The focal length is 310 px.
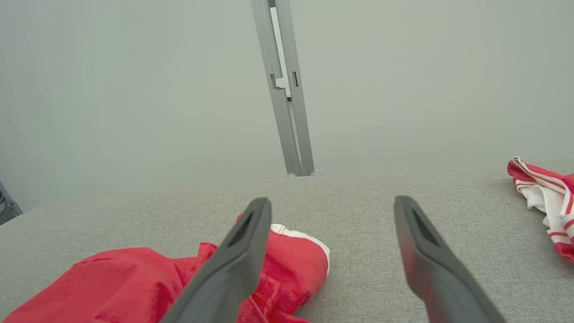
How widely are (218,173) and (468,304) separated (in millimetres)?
867

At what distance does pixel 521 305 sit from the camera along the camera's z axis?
0.212 meters

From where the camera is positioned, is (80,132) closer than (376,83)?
No

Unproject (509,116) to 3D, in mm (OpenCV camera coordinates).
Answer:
(517, -106, 669)

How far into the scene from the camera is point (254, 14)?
0.717m

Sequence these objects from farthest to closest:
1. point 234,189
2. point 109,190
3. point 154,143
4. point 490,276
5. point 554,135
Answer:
point 109,190 > point 154,143 > point 554,135 > point 234,189 > point 490,276

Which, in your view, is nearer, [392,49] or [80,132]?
[392,49]

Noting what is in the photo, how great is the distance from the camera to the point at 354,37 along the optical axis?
2.253ft

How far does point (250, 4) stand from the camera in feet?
2.338

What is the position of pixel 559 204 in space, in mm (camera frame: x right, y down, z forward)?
(271, 42, 273)

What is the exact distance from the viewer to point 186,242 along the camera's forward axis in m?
0.379

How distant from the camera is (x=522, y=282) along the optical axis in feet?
0.758

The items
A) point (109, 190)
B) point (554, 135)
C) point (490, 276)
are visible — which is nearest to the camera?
point (490, 276)

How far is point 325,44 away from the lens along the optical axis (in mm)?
706

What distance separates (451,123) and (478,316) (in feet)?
2.448

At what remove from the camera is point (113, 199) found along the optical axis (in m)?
0.567

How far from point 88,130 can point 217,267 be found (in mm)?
1021

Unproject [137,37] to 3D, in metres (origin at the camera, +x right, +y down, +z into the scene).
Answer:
(-0.359, -0.297, 0.798)

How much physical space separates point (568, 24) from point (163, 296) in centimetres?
84.6

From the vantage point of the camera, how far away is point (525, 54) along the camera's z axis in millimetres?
617

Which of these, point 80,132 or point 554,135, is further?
point 80,132

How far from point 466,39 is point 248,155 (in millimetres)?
590

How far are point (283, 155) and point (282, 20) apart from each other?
12.81 inches
